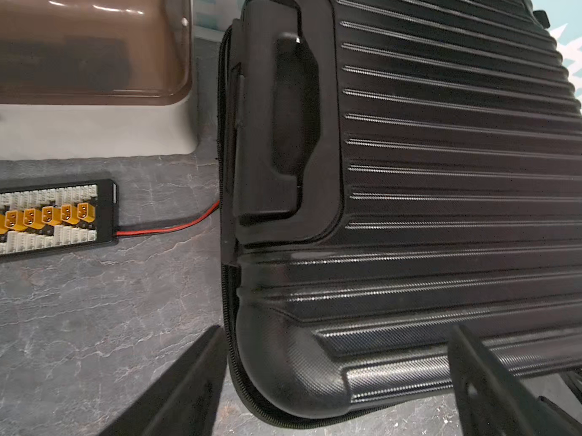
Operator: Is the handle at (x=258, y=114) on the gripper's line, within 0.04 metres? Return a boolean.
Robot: False
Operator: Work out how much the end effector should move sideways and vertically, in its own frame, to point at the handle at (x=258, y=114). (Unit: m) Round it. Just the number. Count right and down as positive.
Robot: -0.05, -0.04
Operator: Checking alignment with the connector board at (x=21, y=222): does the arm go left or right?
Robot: left
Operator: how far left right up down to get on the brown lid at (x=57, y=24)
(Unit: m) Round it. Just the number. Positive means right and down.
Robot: -0.17, -0.09
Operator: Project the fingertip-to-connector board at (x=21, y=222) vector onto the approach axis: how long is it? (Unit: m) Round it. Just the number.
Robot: 0.17
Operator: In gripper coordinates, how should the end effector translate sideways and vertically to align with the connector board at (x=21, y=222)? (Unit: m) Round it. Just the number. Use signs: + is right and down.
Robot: -0.30, 0.07
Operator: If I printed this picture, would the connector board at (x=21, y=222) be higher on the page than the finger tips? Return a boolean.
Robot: True
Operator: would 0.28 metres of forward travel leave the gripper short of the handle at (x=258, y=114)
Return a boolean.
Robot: False
